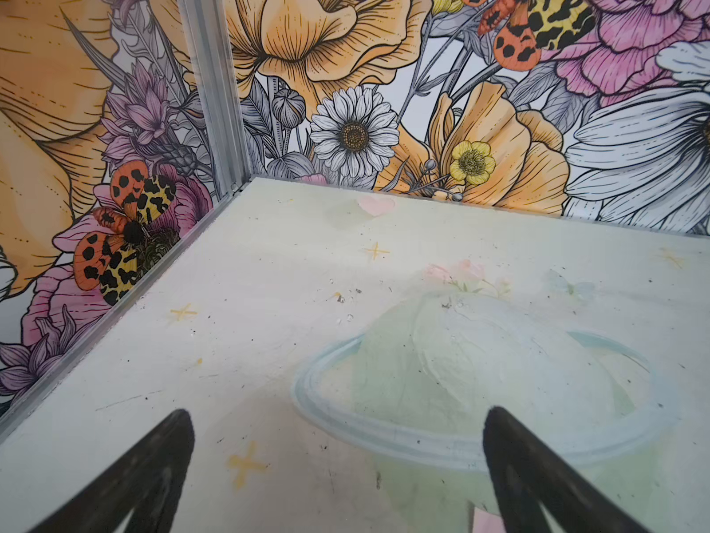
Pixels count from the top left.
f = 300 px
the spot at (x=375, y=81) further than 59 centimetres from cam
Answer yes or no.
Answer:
no
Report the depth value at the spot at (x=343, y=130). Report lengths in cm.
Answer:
roughly 42.8 centimetres
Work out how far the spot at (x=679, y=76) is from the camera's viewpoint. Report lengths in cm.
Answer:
roughly 32.8 centimetres
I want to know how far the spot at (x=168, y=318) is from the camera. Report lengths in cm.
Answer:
roughly 25.1 centimetres
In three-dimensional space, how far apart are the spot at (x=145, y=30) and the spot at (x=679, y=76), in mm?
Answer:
roughly 564 millimetres
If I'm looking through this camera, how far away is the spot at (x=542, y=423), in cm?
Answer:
roughly 21.0 centimetres
